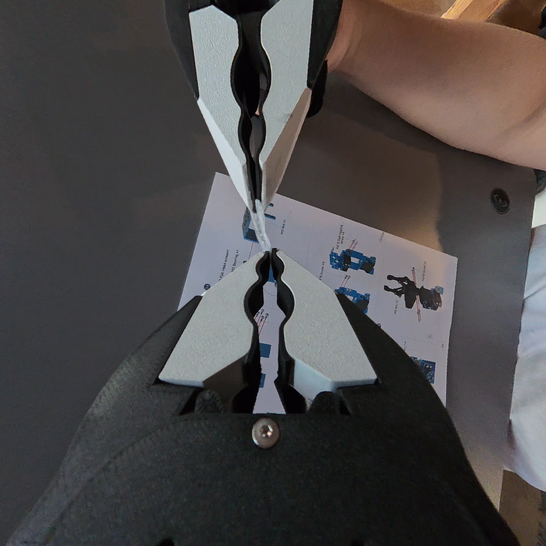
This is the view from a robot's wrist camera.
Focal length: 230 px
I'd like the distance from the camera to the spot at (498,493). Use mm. 259 millimeters
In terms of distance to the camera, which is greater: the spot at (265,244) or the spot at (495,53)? The spot at (495,53)
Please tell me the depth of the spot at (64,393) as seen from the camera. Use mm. 159 millimeters
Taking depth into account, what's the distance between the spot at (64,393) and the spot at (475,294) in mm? 409 millimeters
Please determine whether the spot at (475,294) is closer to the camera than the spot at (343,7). No
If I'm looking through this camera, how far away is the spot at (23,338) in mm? 155 millimeters
